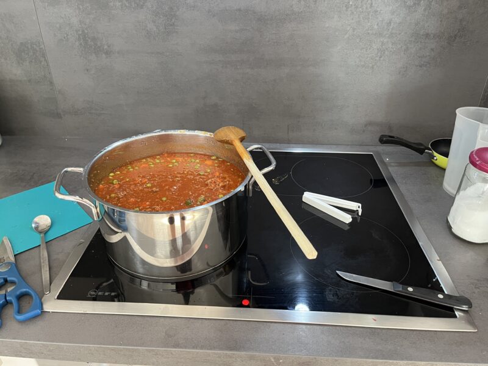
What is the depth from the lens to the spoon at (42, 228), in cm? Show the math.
Edge pixels: (44, 214), (44, 294)
True size parallel to the image plane ≈ 13.1 cm
Size in pixels = 294 - 214 = 80 px
Focal length ≈ 370 px
Distance = focal length · true size / size in pixels = 370 · 13.1 / 80 = 60.6 cm
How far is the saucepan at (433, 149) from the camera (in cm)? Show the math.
Edge pixels: (378, 140), (449, 154)
True size parallel to the image plane ≈ 16.8 cm
Size in pixels = √((449 - 378)² + (154 - 140)²) = 72 px
Distance = focal length · true size / size in pixels = 370 · 16.8 / 72 = 86.3 cm
